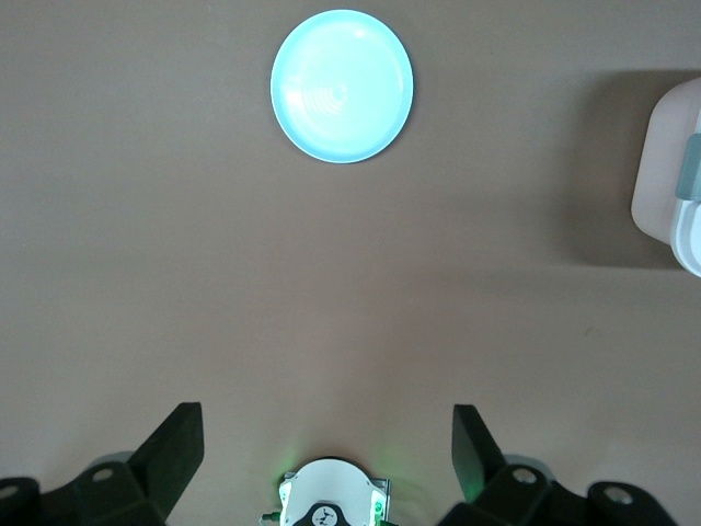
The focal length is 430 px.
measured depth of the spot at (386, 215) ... 60.7 cm
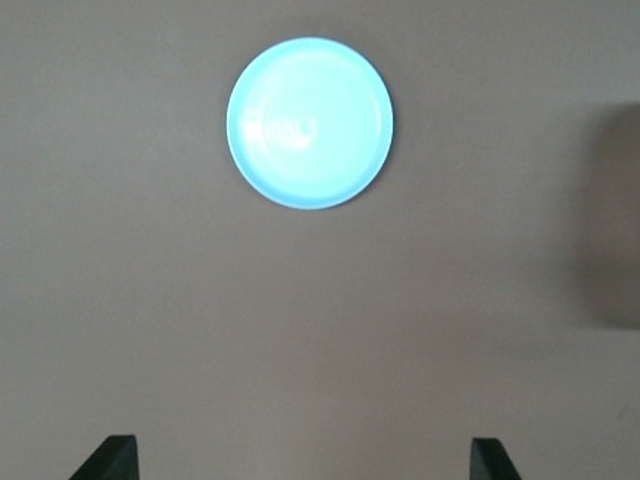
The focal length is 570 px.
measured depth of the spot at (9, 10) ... 66.3 cm
